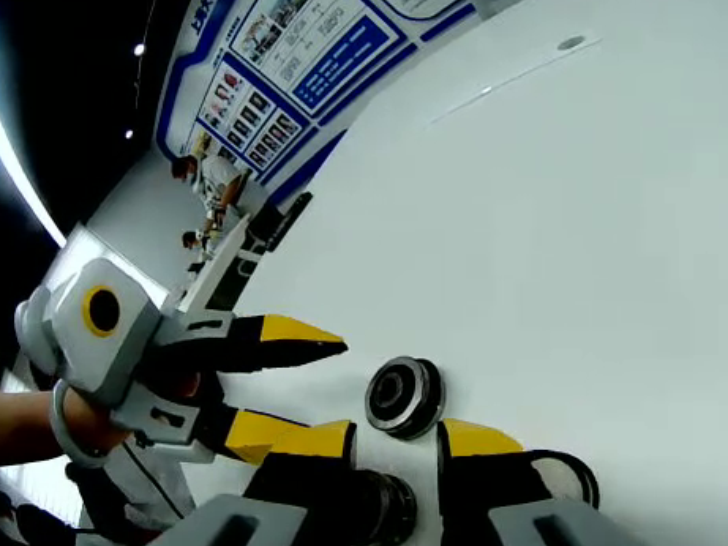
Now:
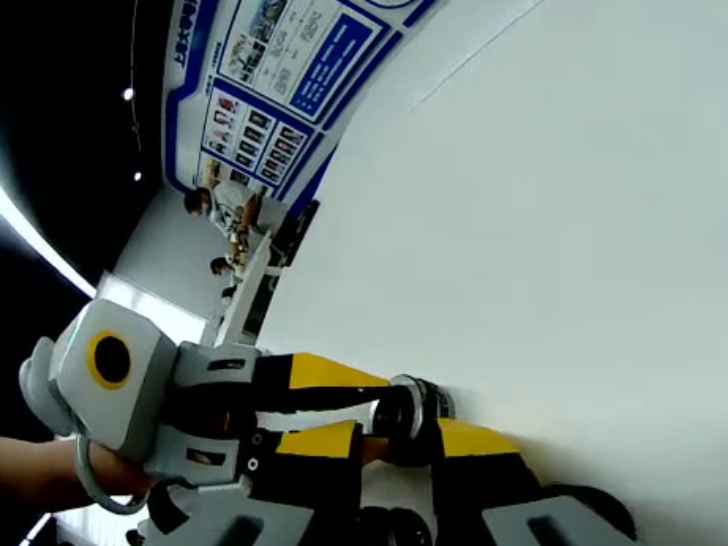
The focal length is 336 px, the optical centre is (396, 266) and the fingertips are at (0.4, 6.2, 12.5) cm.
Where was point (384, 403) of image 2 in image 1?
[383, 378]
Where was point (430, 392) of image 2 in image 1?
[427, 371]
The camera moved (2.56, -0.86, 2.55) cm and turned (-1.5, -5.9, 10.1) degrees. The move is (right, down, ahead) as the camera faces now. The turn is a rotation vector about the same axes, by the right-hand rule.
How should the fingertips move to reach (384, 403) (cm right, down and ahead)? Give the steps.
In image 1: (383, 378)
Lens distortion: small
With the camera's turn undone = (383, 378) rotated by (1.5, 5.9, -10.1) degrees = (436, 366)
Disparity in x = 436 - 384 = 52 px
Pixels from centre = 436 - 396 = 40 px
Depth = (focal length * move right - pixels from centre * move ahead) / disparity = (336 * 2.56 - 40 * 2.55) / 52 = (860.16 - 102) / 52 = 758.16 / 52 = 14.6 cm
Right of the camera: about -0.5 cm
Down from the camera: about 6.3 cm
From the fingertips = (right, down, depth) - fingertips = (-0.5, 6.3, 14.6) - (0.4, 6.2, 12.5) = (-0.9, 0.1, 2.1) cm
Between the fingers? no
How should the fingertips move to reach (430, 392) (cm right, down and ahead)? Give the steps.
In image 1: (427, 371)
Lens distortion: small
With the camera's turn undone = (427, 371) rotated by (1.5, 5.9, -10.1) degrees = (479, 353)
Disparity in x = 479 - 430 = 49 px
Pixels from centre = 479 - 396 = 83 px
Depth = (focal length * move right - pixels from centre * move ahead) / disparity = (336 * 2.56 - 83 * 2.55) / 49 = (860.16 - 211.65) / 49 = 648.51 / 49 = 13.2 cm
Right of the camera: about 1.4 cm
Down from the camera: about 5.2 cm
From the fingertips = (right, down, depth) - fingertips = (1.4, 5.2, 13.2) - (0.4, 6.2, 12.5) = (1.0, -1.0, 0.7) cm
Between the fingers? maybe
